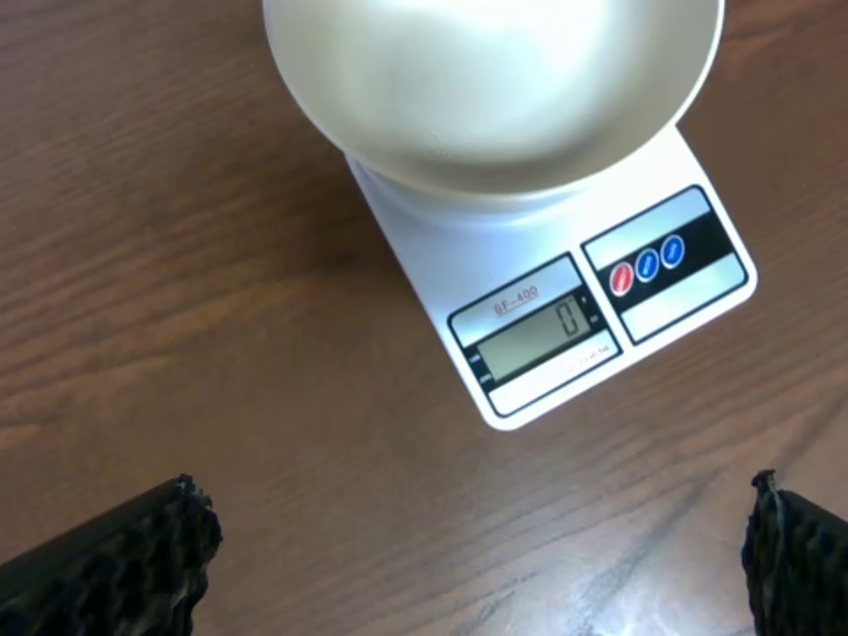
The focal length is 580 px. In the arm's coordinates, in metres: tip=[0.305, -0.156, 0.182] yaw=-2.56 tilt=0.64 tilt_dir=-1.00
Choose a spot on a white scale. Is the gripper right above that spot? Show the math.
White scale: pixel (564, 285)
Going straight down, the gripper lands at: (478, 458)
Gap right in the image ≈ 0.040 m
Gap up in the image ≈ 0.081 m
Image right, in the arm's axes = (cos(yaw), sin(yaw)) = (cos(-2.56), sin(-2.56)) = (-0.836, -0.549)
Image up, in the arm's axes = (-sin(yaw), cos(yaw)) = (0.549, -0.836)
Move = gap right × image right + gap up × image up = 0.040 × (-0.836, -0.549) + 0.081 × (0.549, -0.836) = (0.011, -0.090) m
Target = tip + move = (0.305, -0.156) + (0.011, -0.090) = (0.316, -0.246) m
Distance to move = √(0.011² + (-0.090)²) = 0.091 m
Lined up (within 0.02 m)? 0.091 ≥ 0.02, so no
